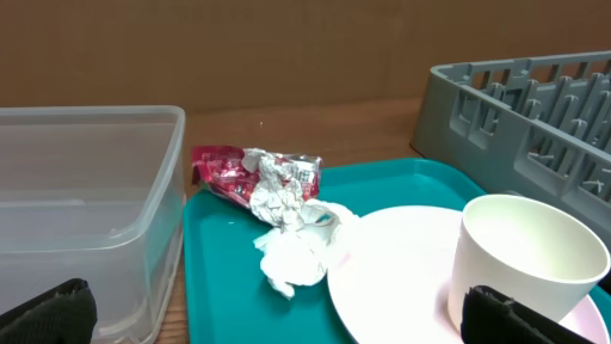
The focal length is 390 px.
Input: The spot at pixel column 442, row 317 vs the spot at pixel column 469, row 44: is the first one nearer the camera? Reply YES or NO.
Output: YES.
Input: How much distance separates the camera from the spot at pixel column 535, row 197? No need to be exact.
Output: 14 inches.
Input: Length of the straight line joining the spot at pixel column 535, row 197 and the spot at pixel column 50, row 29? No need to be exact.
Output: 24 inches.
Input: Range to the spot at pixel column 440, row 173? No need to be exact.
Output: 18 inches.
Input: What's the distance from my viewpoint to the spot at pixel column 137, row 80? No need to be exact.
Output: 22 inches.
